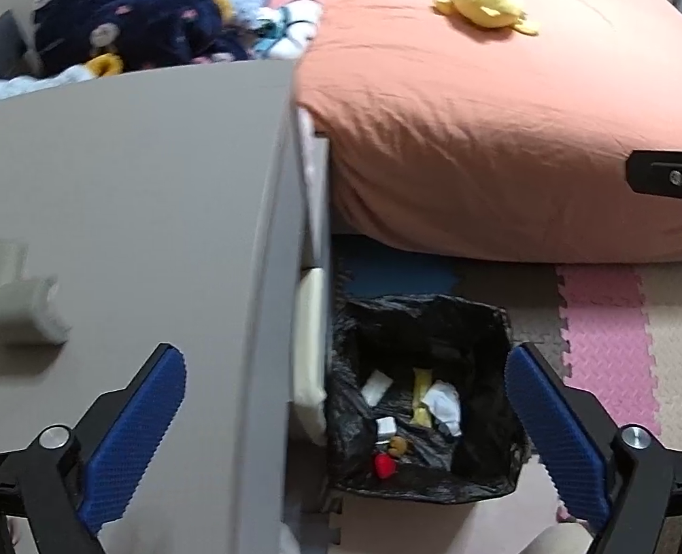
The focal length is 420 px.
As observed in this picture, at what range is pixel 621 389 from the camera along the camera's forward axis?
2.893 ft

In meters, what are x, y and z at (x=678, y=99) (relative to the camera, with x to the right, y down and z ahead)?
(0.907, -0.455, 0.776)

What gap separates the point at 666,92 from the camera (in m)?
0.784

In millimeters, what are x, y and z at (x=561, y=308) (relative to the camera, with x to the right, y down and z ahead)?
(582, 93, 1002)

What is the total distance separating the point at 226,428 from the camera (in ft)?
0.584

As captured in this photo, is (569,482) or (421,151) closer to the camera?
(569,482)

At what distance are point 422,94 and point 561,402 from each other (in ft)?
2.453

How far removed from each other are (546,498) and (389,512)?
36.4 cm

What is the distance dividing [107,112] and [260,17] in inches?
20.48

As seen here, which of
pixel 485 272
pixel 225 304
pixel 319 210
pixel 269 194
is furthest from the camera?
pixel 485 272

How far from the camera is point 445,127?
0.718 m

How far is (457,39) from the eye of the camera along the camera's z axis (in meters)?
0.822

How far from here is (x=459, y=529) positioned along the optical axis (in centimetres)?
76.7

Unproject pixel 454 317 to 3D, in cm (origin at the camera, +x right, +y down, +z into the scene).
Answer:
(21.5, 7.9, 77.7)

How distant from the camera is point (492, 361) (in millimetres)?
775

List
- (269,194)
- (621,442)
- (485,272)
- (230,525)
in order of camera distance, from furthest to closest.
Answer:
1. (485,272)
2. (269,194)
3. (230,525)
4. (621,442)

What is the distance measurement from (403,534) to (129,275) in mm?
817

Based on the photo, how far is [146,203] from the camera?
24.0 centimetres

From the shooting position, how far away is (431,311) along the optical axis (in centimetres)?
77.3

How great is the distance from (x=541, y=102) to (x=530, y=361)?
815 millimetres

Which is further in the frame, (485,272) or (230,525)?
(485,272)

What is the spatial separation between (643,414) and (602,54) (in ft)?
3.143

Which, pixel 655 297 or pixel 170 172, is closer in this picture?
pixel 170 172
